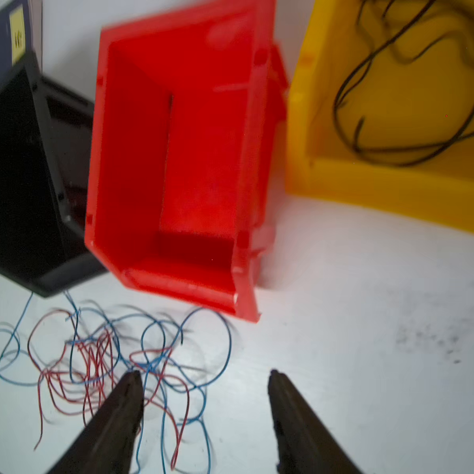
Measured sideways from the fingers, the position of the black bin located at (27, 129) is 192 mm left.
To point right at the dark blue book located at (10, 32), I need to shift 244 mm left and 153 mm up.
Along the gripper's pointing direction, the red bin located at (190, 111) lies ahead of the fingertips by 194 mm.
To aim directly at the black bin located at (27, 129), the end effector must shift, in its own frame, up.
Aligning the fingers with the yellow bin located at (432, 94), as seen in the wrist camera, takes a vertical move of 87 mm up.
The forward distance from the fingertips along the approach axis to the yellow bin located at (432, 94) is 125 mm.
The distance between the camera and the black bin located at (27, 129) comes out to 291 mm.
